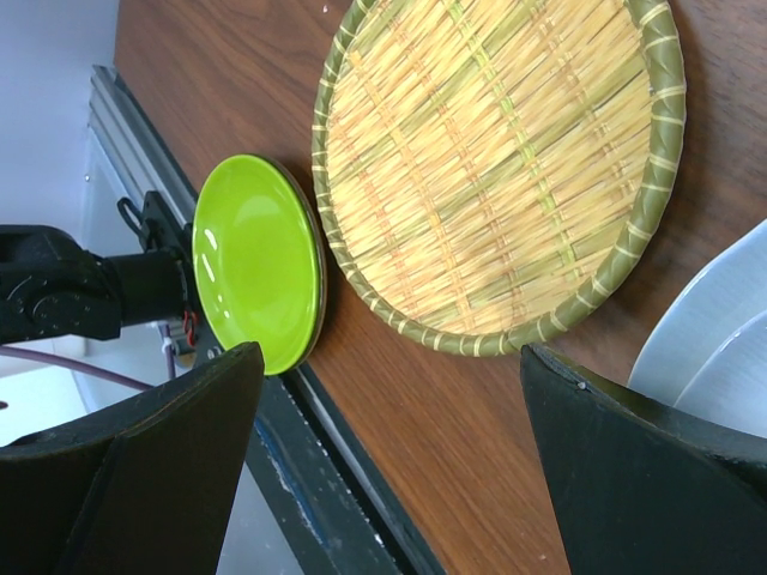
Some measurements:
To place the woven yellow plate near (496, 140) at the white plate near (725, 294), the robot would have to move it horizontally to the right in the image.
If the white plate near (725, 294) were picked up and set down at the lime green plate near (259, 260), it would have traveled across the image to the left.
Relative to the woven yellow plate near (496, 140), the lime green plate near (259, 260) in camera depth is farther.
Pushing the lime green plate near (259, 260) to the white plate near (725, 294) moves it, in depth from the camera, closer
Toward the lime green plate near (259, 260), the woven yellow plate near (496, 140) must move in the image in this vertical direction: down.
